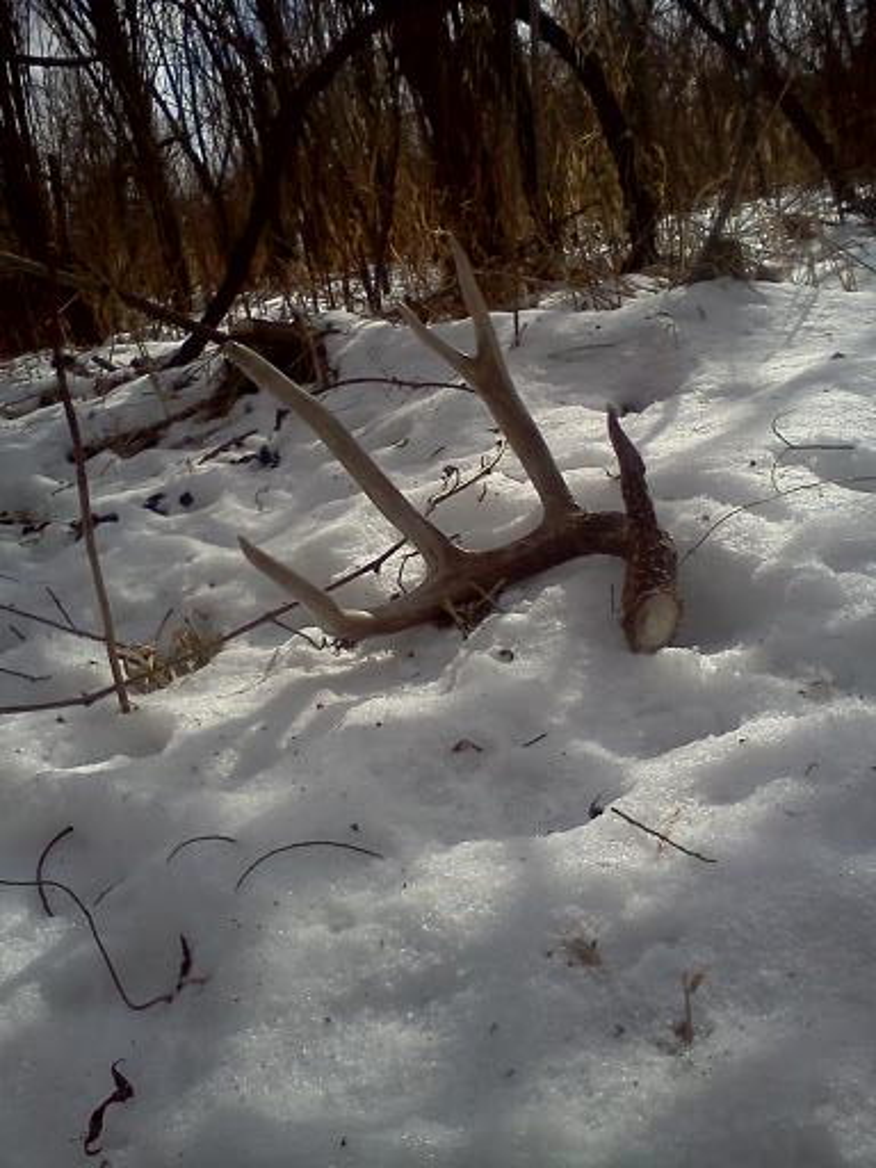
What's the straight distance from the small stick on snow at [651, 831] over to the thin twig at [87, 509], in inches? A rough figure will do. Just about 18 inches.
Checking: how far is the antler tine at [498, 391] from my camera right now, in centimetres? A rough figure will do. 118 centimetres.
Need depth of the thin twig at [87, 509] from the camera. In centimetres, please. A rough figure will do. Approximately 112 centimetres.
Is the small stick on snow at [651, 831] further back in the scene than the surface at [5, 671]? no
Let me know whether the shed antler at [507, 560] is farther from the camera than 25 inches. yes
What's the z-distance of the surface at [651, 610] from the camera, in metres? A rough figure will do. It's roughly 1.07 metres from the lens.
